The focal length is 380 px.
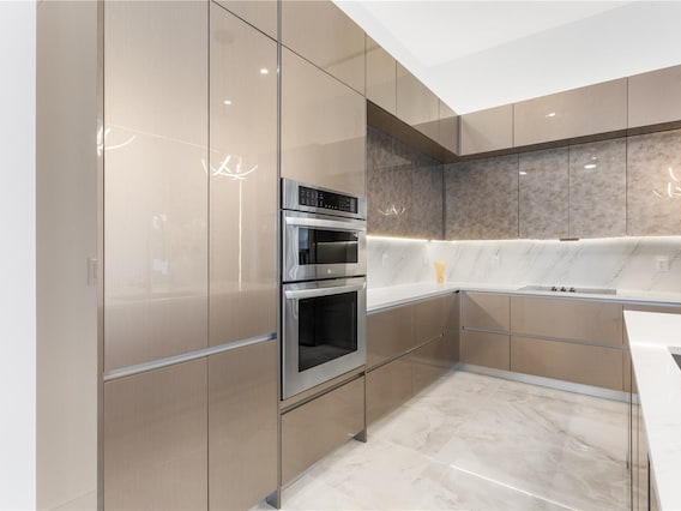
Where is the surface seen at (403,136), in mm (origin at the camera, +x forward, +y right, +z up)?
(3451, 566, 1079)

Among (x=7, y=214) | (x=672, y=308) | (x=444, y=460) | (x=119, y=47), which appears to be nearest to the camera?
(x=119, y=47)

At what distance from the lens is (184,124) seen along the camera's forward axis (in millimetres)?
1393

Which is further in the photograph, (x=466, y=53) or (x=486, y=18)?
(x=466, y=53)

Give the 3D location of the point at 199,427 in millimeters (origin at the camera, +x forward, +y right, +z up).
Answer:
(1459, -544, -662)

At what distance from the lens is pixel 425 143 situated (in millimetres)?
3627

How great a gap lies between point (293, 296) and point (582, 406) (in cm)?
268

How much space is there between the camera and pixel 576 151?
3.72 metres

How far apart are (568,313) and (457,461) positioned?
1.87 m

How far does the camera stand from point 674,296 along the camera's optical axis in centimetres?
313

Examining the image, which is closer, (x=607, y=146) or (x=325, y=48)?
(x=325, y=48)

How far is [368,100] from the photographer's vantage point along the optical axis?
2.53m

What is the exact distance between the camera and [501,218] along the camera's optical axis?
4.11m

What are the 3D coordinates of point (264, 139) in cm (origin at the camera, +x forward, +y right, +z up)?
(173, -35, 53)

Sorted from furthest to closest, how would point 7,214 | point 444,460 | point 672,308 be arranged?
point 672,308
point 444,460
point 7,214

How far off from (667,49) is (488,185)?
178 centimetres

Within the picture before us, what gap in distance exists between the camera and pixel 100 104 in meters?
1.17

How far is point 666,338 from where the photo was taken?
1450 mm

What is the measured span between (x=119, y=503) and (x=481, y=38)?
4.52 metres

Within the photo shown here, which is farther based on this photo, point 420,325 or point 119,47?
point 420,325

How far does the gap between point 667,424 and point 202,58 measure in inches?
68.8

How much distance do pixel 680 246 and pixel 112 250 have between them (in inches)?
169

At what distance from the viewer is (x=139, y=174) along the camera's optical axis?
1.25 m
